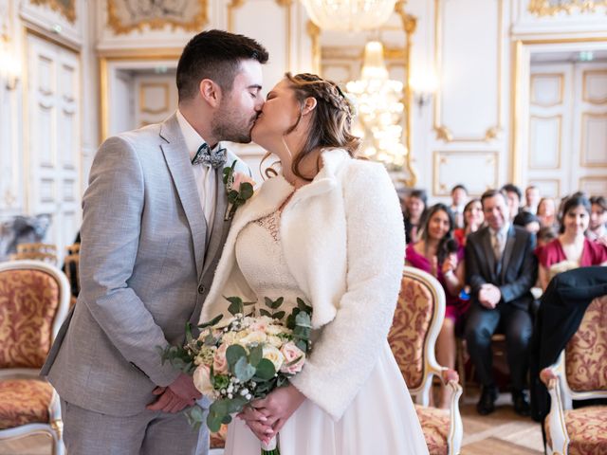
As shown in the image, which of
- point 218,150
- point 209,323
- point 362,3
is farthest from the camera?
point 362,3

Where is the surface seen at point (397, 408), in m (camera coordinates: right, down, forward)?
(0.25, 0.47, 1.65)

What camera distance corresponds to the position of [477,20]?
27.3 feet

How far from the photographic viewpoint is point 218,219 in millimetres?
1847

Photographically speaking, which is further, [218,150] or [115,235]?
[218,150]

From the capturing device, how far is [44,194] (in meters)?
7.66

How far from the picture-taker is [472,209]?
5.37 m

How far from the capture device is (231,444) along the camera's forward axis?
5.91ft

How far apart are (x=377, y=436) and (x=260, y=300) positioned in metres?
0.47

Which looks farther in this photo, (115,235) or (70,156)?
(70,156)

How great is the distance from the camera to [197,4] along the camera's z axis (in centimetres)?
855

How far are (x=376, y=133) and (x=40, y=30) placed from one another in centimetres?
427

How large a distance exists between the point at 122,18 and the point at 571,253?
680cm

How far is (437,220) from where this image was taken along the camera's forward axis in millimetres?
4641

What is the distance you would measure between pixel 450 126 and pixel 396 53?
122 cm

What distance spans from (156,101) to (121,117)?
0.58m

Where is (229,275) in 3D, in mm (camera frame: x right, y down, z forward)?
(-209, 135, 1771)

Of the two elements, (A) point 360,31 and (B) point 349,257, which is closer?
(B) point 349,257

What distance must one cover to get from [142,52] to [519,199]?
17.4 ft

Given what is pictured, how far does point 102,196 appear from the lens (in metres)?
1.61

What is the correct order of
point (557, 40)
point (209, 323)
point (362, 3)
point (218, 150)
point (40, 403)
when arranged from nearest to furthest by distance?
point (209, 323), point (218, 150), point (40, 403), point (362, 3), point (557, 40)

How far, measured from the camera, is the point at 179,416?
1897mm

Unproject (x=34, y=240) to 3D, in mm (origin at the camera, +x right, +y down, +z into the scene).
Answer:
(-2694, 128, 6312)
